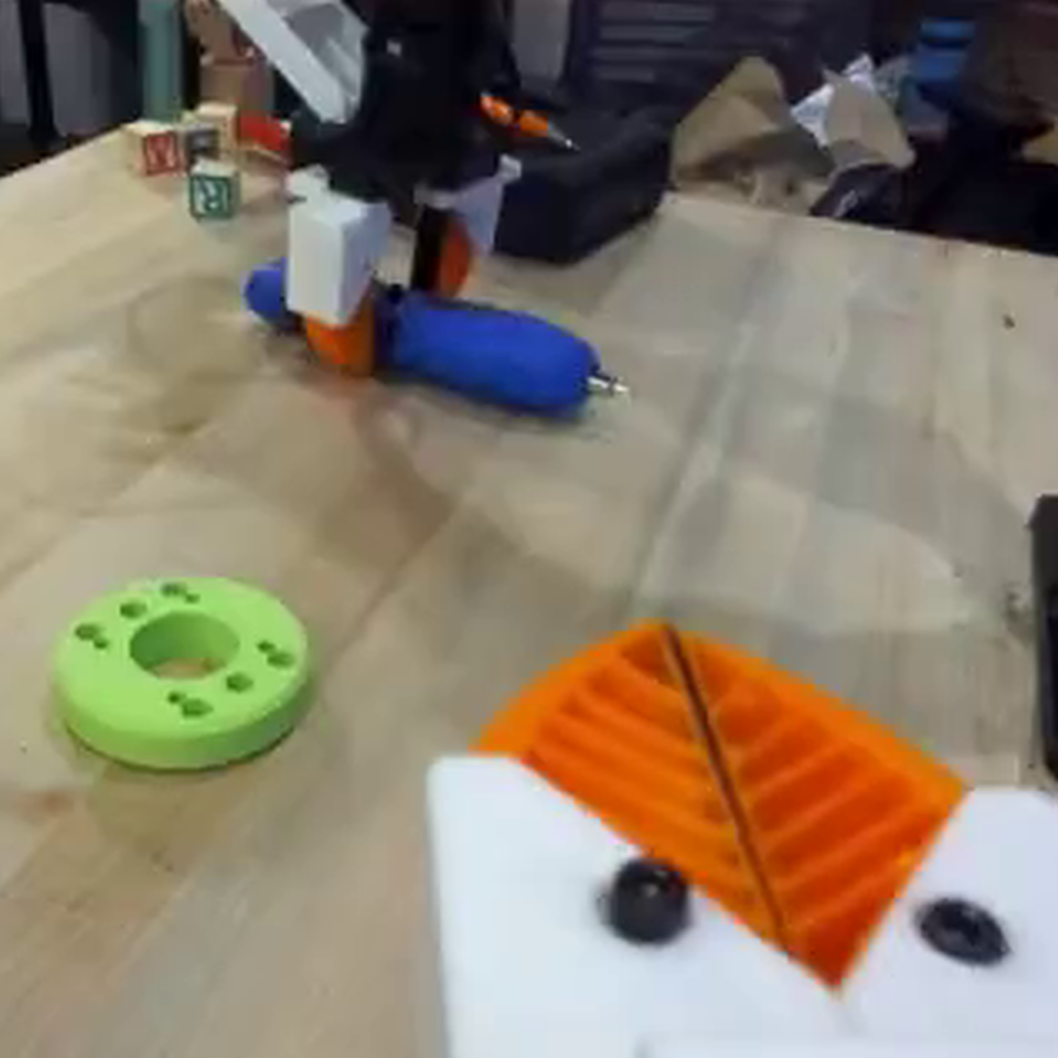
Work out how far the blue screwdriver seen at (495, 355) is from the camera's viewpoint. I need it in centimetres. 60.1cm
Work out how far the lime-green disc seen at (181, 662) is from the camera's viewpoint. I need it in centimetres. 43.6cm
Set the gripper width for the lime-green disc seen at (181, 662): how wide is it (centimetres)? 8.5cm
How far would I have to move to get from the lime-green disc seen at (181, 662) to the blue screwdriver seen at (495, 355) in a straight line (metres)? 0.254m
